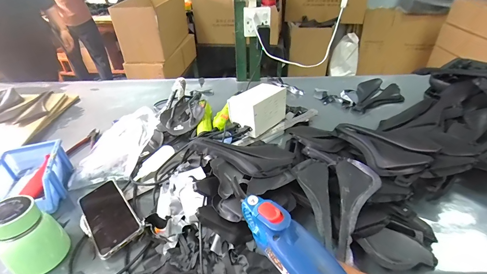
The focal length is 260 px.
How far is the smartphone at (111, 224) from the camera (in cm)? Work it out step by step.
Edge pixels: (88, 192), (124, 246)
Physical span across the view ≈ 12.0 cm
Span in the image = √((124 − 88)² + (246 − 192)²) = 65 px
Distance = focal length × physical span ÷ span in the image = 260 × 12.0 ÷ 65 = 48.0 cm
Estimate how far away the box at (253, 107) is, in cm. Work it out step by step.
Edge pixels: (226, 103), (286, 103)
Physical span across the view ≈ 16.5 cm
Span in the image = 286 − 226 = 60 px
Distance = focal length × physical span ÷ span in the image = 260 × 16.5 ÷ 60 = 71.5 cm
